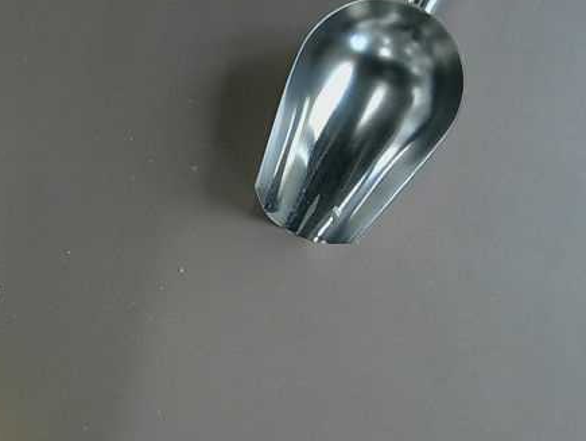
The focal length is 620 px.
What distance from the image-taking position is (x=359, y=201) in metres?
0.372

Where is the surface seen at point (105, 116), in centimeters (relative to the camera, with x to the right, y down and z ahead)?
(-11.7, -6.5, 37.8)

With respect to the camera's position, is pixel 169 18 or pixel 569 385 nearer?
pixel 169 18

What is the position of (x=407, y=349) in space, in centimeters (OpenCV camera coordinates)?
(7.0, 7.9, 39.7)

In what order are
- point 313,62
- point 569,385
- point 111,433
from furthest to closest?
point 569,385 > point 111,433 > point 313,62

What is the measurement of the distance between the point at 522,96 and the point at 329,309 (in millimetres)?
181

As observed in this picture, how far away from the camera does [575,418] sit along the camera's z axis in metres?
0.407

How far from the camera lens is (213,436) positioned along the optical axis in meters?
0.387

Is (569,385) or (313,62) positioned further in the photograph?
(569,385)

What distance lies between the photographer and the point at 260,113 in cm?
38.7

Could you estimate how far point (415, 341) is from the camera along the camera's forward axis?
1.304ft

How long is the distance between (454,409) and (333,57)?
227 millimetres

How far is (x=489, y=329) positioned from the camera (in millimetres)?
401

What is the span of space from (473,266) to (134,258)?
0.211 m

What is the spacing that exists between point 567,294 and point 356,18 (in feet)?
0.708

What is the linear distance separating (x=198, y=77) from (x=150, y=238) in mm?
105

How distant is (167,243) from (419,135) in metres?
0.165

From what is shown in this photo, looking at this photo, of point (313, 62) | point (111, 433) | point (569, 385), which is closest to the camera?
point (313, 62)

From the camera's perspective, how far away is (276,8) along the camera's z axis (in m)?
0.387

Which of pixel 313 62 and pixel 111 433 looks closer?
pixel 313 62

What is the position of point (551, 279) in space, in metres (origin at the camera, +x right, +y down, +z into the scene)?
(0.160, 0.036, 0.404)

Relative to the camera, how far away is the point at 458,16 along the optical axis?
397 millimetres

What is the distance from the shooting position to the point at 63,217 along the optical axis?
37.7cm
